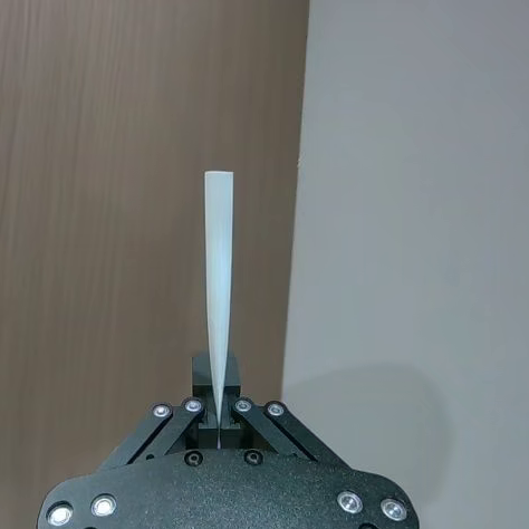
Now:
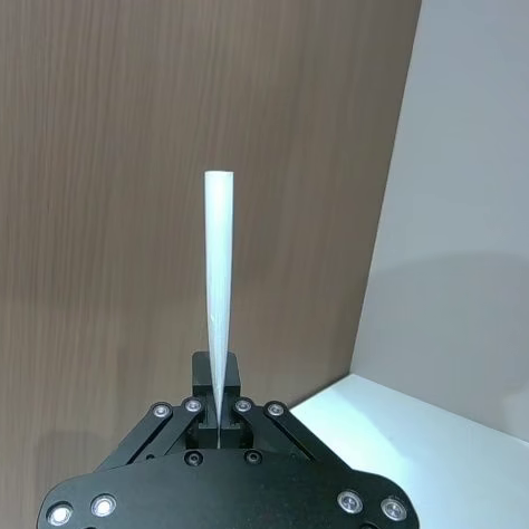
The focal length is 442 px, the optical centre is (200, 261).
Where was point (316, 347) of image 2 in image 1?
hidden
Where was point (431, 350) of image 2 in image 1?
hidden
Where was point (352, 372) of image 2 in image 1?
hidden
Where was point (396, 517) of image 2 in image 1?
on the gripper
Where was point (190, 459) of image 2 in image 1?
on the gripper
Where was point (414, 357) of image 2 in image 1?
hidden
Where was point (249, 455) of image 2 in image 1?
on the gripper
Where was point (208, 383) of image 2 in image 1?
on the gripper
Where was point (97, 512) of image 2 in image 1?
on the gripper
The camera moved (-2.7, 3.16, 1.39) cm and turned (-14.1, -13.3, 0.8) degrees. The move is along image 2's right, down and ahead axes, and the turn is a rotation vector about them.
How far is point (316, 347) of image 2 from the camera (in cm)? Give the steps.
In image 1: hidden, so can't triangulate
Depth ~ 61.2 cm
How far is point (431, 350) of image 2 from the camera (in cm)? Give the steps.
In image 1: hidden, so can't triangulate
Depth ~ 63.0 cm
